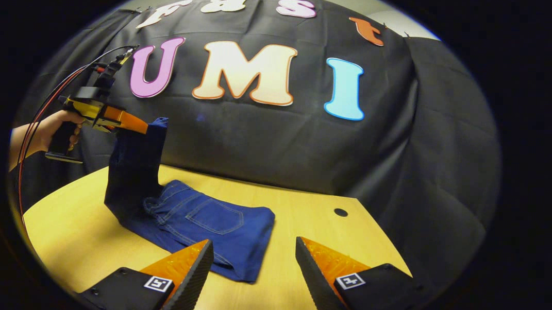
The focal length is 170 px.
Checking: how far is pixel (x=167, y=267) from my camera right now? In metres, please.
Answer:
Close to 0.066 m.
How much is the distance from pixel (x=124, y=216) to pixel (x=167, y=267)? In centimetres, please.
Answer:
Approximately 36.7 cm.
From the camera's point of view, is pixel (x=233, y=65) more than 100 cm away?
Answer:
No.
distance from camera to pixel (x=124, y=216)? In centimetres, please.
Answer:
Somewhere near 25.2 cm.
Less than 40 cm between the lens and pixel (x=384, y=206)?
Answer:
No.
